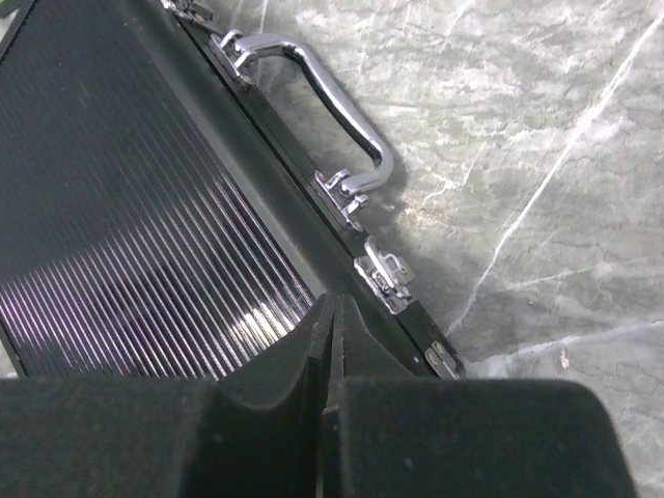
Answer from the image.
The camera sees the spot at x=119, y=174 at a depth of 22 cm.
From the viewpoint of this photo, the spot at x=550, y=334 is 20 cm away.
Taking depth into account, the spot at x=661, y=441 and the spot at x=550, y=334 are 6 cm apart.
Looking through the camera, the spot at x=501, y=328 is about 21 cm away.
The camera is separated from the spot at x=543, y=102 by 20 cm.
